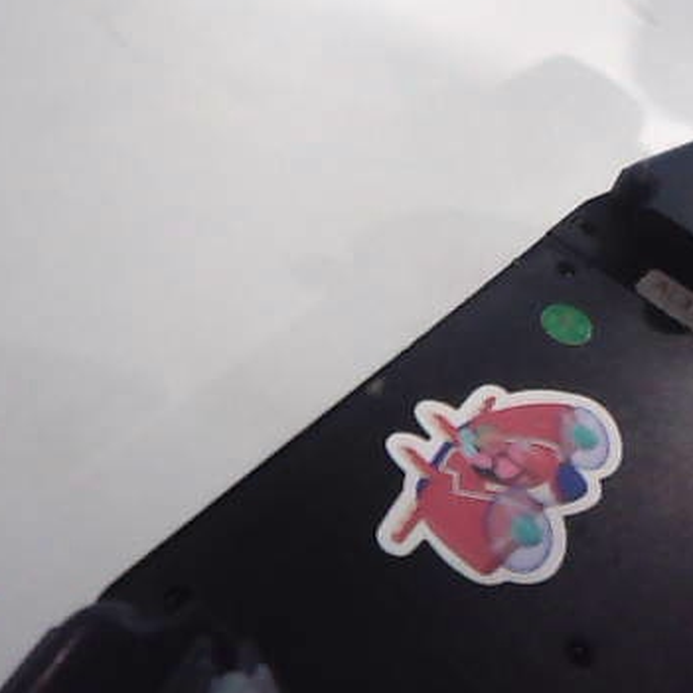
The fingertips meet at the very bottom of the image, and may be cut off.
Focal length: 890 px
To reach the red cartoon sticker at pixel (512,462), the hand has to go right.
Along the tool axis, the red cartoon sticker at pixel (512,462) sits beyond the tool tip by 2.2 inches.
